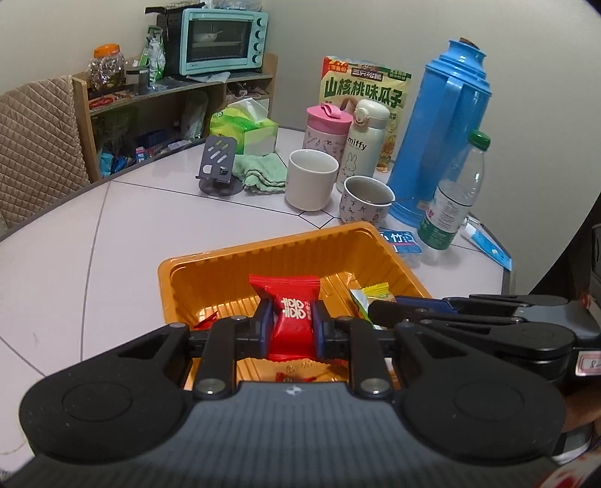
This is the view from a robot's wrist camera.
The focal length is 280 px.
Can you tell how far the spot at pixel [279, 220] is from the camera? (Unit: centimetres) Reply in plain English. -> The distance from the camera to the spot at pixel [279, 220] is 46.1 cm.
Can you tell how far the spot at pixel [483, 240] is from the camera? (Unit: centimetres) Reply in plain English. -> The distance from the camera to the spot at pixel [483, 240] is 48.4 cm.
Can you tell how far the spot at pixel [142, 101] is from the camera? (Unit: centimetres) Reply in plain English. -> The distance from the camera to the spot at pixel [142, 101] is 110.7 cm.
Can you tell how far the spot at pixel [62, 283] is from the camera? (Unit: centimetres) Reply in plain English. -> The distance from the camera to the spot at pixel [62, 283] is 29.1 cm.
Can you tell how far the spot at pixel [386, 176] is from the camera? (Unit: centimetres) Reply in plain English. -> The distance from the camera to the spot at pixel [386, 176] is 63.9 cm.
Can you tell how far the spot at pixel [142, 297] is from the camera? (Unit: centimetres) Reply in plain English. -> The distance from the camera to the spot at pixel [142, 297] is 31.1 cm.
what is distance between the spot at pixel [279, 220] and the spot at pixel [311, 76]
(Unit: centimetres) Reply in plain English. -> distance from the spot at pixel [279, 220] to the spot at pixel [311, 76] is roughly 96.9 cm
